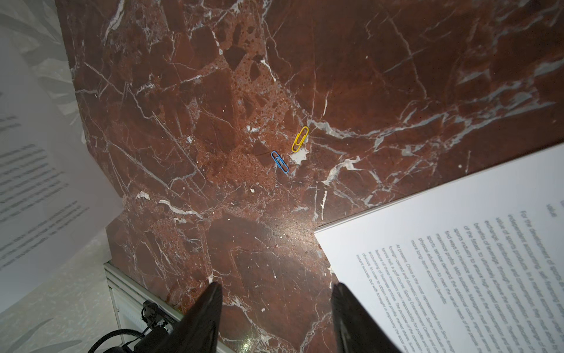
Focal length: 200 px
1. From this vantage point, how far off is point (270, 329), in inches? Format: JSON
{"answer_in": 11.6}
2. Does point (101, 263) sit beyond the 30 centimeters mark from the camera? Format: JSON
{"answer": true}
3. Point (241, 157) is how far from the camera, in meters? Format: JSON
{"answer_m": 0.252}
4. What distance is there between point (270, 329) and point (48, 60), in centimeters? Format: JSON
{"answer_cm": 70.4}
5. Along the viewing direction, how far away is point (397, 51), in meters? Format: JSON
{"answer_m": 0.155}
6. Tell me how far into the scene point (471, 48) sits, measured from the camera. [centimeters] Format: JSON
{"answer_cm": 13.6}
